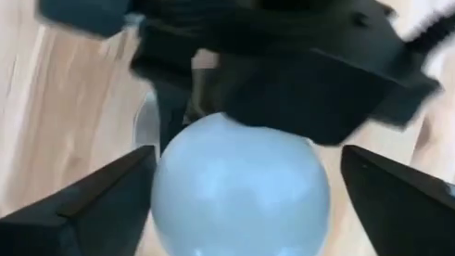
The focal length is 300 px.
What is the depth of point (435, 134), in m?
0.249
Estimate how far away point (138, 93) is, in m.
0.216
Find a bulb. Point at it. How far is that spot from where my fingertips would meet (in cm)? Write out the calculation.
Where the fingertips would meet: pixel (252, 155), depth ≈ 10.9 cm
Bulb: pixel (242, 188), depth ≈ 8.6 cm
Forward = object depth - fingertip depth = 8.6 - 10.9 = -2.3 cm
Right of the fingertips ≈ -0.5 cm
Down from the fingertips ≈ 0.6 cm
Total distance = √(forward² + right² + down²) = √((-2.3)² + (-0.5)² + 0.6²) = 2.4 cm
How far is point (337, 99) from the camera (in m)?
0.082
